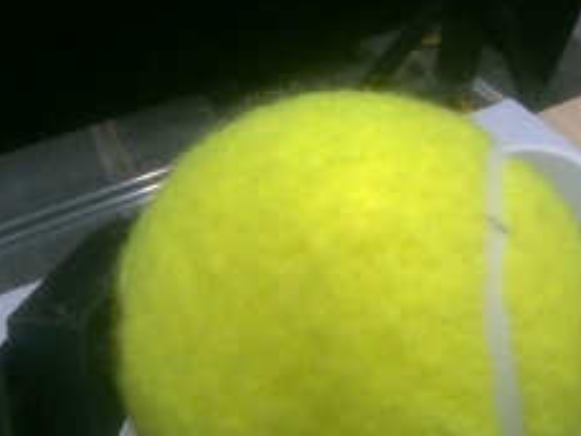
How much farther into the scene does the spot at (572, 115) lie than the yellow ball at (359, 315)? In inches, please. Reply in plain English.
The depth of the spot at (572, 115) minus the depth of the yellow ball at (359, 315) comes out to 12.9 inches.
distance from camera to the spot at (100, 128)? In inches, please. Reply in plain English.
From where the picture was taken, the spot at (100, 128) is about 51.8 inches away.
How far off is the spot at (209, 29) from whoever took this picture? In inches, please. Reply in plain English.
In this image, the depth of the spot at (209, 29) is roughly 43.9 inches.
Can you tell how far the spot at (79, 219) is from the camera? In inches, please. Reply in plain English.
Looking through the camera, the spot at (79, 219) is about 45.3 inches away.
